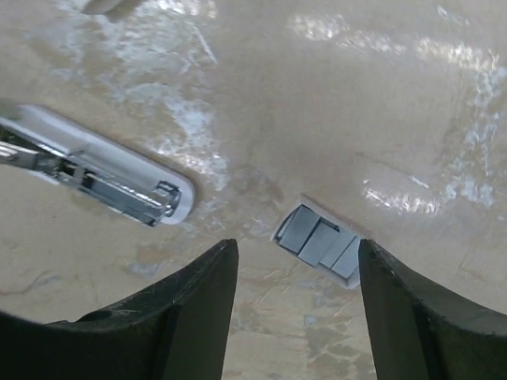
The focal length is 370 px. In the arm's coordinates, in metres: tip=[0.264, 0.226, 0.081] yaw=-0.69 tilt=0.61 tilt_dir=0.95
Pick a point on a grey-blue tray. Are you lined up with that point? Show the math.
Grey-blue tray: pixel (320, 239)
Going straight down, the gripper lands at: (303, 211)
Offset right in the image ≈ 0.009 m
Offset up in the image ≈ -0.017 m
Image right, in the arm's axes = (cos(yaw), sin(yaw)) = (cos(-0.69), sin(-0.69)) = (0.771, -0.637)
Image up, in the arm's axes = (-sin(yaw), cos(yaw)) = (0.637, 0.771)
Move = offset right × image right + offset up × image up = 0.009 × (0.771, -0.637) + (-0.017) × (0.637, 0.771) = (-0.004, -0.019) m
New position = tip + move = (0.264, 0.226) + (-0.004, -0.019) = (0.260, 0.207) m
Length of the move = √((-0.004)² + (-0.019)²) = 0.019 m
Lined up (within 0.02 m)? 0.019 < 0.02, so yes
